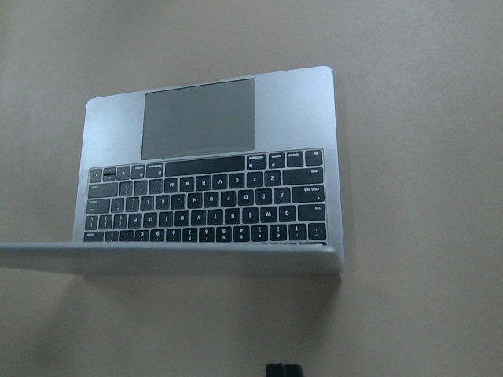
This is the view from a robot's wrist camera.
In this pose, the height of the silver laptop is 14.9 cm.
